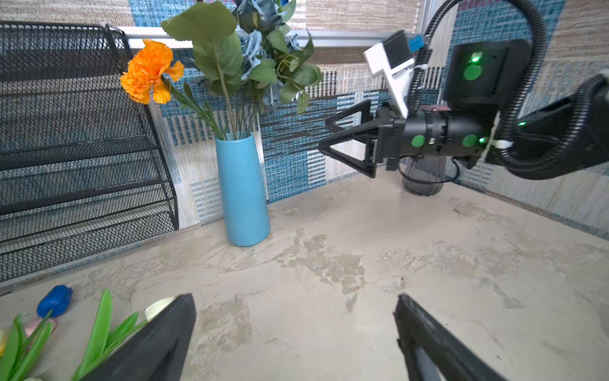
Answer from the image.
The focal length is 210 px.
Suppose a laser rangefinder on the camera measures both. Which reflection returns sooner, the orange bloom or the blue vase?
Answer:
the orange bloom
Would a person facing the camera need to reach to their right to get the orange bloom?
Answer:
yes
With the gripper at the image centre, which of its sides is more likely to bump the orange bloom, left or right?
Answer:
left
